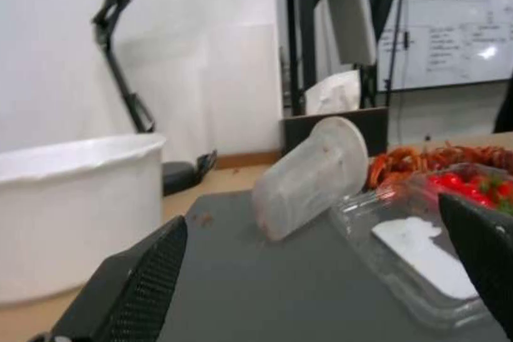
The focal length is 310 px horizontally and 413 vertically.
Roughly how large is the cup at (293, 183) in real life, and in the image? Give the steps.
Actual span ≈ 15.7 cm
Edges: (254, 208), (364, 141)
Span in the image = √((364 − 254)² + (208 − 141)²) = 129 px
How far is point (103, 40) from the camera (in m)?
0.597
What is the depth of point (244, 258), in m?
0.310
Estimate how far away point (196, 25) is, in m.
0.677
